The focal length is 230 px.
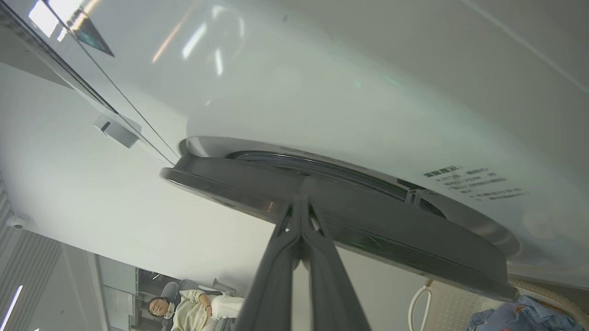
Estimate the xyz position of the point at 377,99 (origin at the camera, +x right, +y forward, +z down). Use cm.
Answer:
(3.3, 9.1, -2.6)

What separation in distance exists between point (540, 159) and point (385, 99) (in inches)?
2.77

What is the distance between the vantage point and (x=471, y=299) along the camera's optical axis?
1.569 ft

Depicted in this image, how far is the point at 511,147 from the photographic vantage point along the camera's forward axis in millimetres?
89

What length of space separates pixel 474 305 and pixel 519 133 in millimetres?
589

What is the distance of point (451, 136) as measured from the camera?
9.2cm

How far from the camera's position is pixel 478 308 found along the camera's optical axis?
1.549 ft

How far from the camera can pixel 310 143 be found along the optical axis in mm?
142

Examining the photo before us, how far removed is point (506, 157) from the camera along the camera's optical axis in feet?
0.304

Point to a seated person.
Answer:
[193,305]

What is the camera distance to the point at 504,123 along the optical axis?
8.6cm

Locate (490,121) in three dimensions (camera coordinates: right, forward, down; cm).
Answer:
(7.6, 8.5, -1.6)

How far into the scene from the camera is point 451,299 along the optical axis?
0.487 meters
